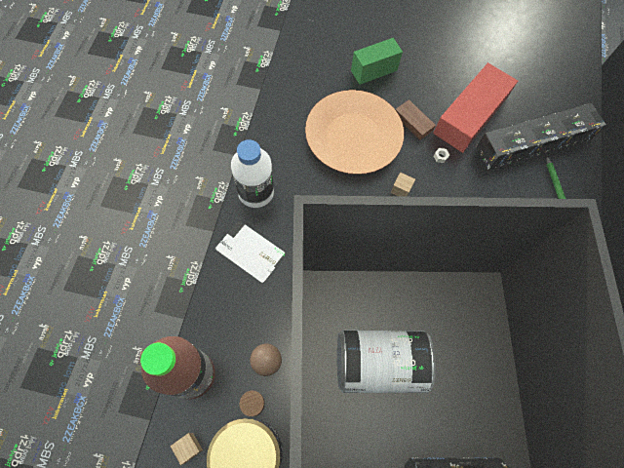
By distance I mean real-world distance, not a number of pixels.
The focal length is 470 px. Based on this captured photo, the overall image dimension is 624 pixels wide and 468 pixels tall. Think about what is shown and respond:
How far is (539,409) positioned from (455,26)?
0.64 metres

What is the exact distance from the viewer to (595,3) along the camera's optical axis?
872mm

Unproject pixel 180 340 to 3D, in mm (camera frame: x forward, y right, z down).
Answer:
(505, -140, 114)

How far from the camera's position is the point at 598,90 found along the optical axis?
797mm

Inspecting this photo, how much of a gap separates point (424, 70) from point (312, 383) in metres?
0.54

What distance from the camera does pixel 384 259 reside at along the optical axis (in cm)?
61.6

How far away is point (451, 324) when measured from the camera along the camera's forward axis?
63.8 cm

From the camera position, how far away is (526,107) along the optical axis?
77.9 cm

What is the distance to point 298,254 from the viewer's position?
43.9 centimetres

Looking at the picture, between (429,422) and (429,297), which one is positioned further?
(429,297)

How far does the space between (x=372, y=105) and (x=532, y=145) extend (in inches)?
9.80

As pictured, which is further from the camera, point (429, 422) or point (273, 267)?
point (273, 267)

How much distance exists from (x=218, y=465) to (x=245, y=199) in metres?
0.35

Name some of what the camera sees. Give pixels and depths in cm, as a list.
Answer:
- card (251, 252): 67.1 cm
- cylinder (252, 404): 57.6 cm
- box (540, 136): 71.1 cm
- ball (265, 360): 57.8 cm

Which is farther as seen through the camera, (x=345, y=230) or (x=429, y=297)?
(x=429, y=297)

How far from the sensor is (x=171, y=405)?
0.59 m

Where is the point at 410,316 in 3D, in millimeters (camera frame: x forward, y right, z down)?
(641, 134, 112)

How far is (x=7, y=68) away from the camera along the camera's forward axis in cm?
151.6
